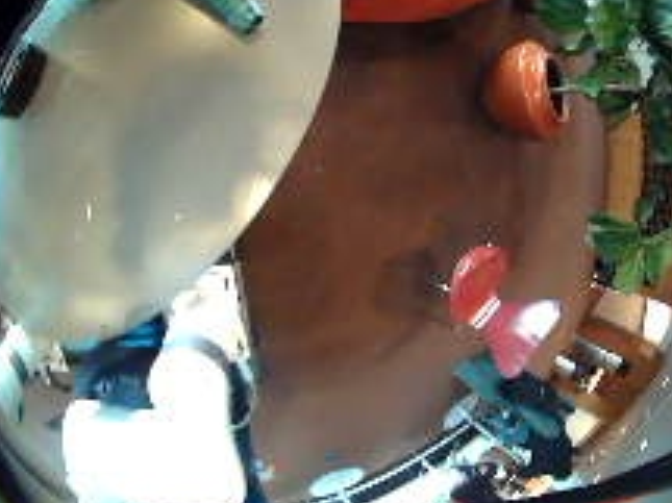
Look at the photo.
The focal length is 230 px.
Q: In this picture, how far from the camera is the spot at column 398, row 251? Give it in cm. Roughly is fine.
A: 133 centimeters
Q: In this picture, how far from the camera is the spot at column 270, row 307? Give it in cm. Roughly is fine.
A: 117 centimeters
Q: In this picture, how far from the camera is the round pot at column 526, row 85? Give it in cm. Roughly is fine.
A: 82 centimeters
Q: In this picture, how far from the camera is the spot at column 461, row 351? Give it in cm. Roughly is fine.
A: 185 centimeters
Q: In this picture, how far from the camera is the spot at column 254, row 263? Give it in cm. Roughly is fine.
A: 110 centimeters
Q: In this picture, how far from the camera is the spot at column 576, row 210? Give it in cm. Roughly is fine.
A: 214 centimeters
